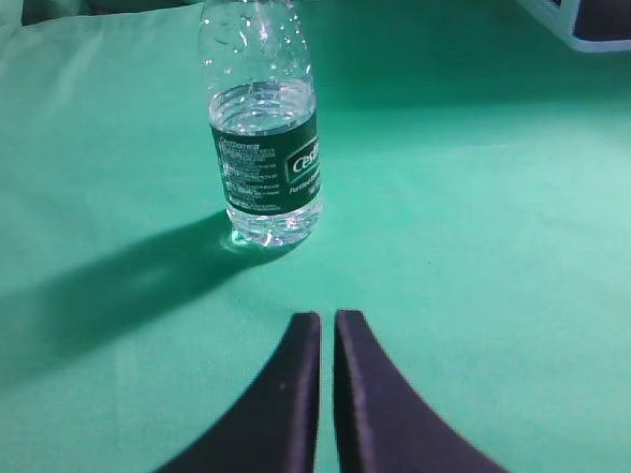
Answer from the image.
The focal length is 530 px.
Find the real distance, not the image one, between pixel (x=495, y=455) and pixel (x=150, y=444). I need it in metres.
Roughly 0.15 m in a straight line.
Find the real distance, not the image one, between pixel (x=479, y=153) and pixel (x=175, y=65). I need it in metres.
Roughly 0.33 m in a straight line.
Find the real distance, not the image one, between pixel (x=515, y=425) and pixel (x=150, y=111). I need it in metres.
Roughly 0.38 m in a straight line.
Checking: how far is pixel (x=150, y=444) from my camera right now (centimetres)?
It's 24 cm away.
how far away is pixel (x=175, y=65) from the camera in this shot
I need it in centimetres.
54 cm or so.
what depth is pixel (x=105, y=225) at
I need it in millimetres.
Pixel (x=105, y=225) sits about 353 mm away.
